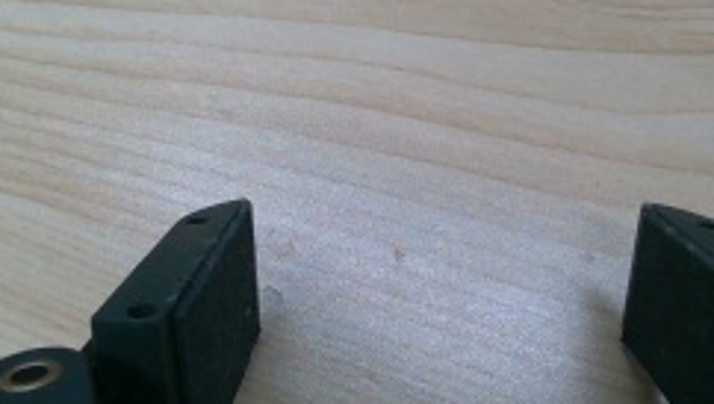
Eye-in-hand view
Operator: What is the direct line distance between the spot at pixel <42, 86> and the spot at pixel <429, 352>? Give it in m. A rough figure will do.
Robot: roughly 0.13 m
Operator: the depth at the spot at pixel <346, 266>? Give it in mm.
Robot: roughly 150 mm
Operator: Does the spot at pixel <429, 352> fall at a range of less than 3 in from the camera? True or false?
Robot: false
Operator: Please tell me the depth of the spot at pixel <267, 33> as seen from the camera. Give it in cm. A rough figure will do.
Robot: roughly 19 cm
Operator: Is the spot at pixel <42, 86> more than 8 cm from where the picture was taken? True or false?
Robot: true
